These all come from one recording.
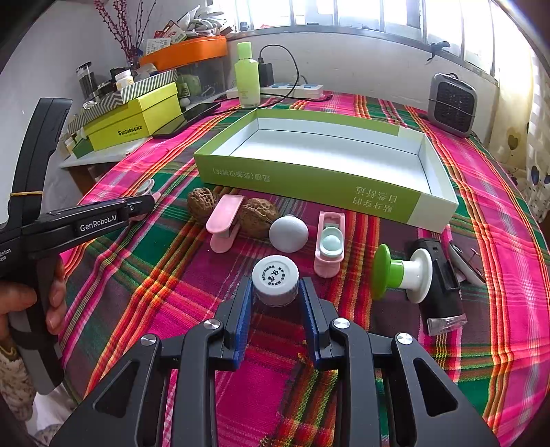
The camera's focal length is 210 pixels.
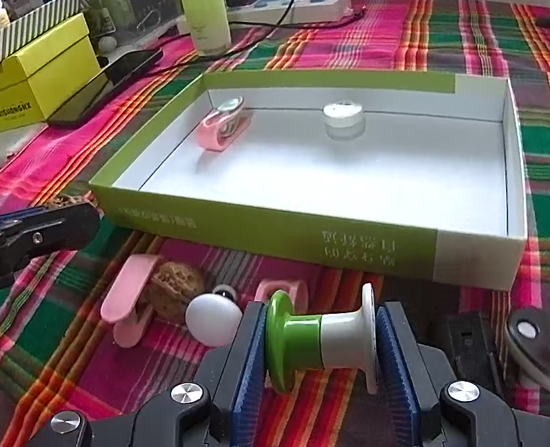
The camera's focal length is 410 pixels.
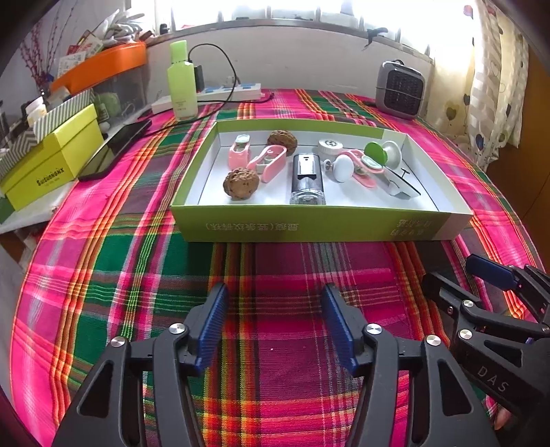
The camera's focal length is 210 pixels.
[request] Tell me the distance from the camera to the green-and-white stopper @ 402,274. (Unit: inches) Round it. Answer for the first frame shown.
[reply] approx. 4 inches
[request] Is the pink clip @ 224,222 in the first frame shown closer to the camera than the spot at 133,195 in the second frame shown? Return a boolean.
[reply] true
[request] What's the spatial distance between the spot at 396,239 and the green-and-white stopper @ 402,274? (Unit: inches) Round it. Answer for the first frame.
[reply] approx. 2 inches
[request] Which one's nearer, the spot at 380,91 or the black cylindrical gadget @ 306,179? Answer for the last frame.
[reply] the black cylindrical gadget @ 306,179
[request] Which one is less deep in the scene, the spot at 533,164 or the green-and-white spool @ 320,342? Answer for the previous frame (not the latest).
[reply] the green-and-white spool @ 320,342
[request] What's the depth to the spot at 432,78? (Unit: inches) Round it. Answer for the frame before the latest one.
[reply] approx. 10 inches
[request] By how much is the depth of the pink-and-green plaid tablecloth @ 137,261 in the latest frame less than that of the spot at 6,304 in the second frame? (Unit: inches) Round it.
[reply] 4 inches
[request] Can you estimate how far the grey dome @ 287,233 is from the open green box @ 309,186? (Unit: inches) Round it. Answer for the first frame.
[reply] approx. 2 inches
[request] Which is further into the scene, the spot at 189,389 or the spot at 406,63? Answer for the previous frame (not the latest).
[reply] the spot at 406,63
